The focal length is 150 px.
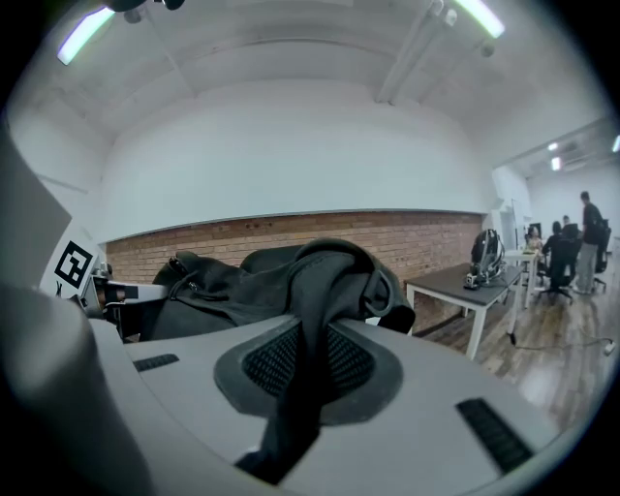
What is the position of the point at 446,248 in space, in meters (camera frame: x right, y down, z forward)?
(1.529, 0.046, 1.335)

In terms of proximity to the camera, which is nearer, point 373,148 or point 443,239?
point 373,148

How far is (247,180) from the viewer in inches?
39.46

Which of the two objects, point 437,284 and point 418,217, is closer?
point 437,284

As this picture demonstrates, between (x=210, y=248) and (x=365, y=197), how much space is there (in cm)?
134.1

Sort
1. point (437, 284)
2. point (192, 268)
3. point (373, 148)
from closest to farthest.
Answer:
point (192, 268)
point (437, 284)
point (373, 148)

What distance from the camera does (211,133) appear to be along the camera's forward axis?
3.153ft

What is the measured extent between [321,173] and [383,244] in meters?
0.81

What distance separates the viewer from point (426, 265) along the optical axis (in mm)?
1293

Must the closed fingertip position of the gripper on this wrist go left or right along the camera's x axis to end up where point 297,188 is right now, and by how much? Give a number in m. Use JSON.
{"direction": "left", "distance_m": 0.106}

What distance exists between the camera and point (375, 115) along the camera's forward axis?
1.15m

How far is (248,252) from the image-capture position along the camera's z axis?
111.2cm

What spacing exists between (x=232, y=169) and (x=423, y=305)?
2.22 m

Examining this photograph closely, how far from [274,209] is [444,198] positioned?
5.540 feet

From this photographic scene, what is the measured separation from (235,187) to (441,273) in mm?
2044

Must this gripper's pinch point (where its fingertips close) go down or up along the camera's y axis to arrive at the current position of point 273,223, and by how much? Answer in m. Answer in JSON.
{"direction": "up", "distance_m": 0.224}

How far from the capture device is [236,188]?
3.256 ft

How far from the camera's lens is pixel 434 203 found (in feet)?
3.86

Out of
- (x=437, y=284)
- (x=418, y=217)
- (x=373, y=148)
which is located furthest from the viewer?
(x=418, y=217)

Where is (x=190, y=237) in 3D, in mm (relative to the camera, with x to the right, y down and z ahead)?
(-1067, -58, 1052)

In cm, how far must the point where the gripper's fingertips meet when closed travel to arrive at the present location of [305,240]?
106.3

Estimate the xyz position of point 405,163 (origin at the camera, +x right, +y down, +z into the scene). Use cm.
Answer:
(88.4, -77.9, 115.6)

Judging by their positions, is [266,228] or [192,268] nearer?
[192,268]

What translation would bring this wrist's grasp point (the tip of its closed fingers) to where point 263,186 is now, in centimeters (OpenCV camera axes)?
(-35.8, -48.7, 91.1)

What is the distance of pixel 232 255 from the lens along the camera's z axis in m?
1.10

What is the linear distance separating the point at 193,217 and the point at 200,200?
14.7cm

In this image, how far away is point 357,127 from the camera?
111.6 cm
